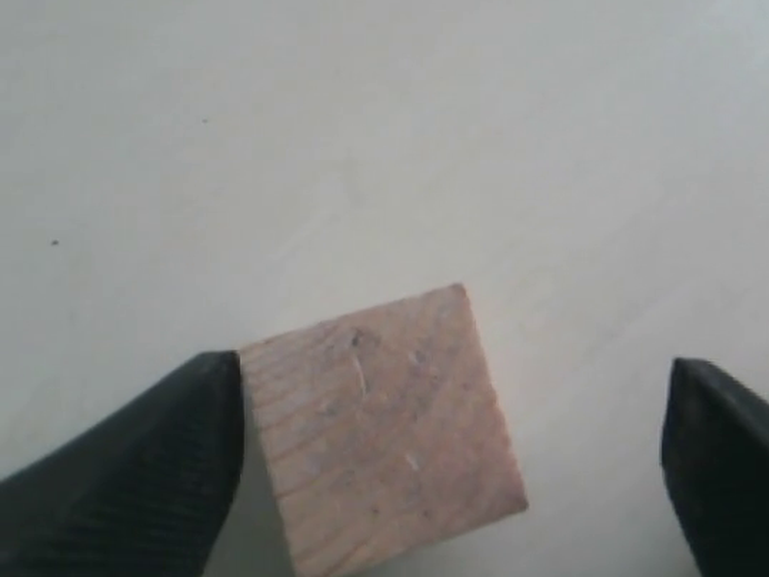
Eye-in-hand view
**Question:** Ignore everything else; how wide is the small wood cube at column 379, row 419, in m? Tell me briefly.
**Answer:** I'd put it at 0.036 m.

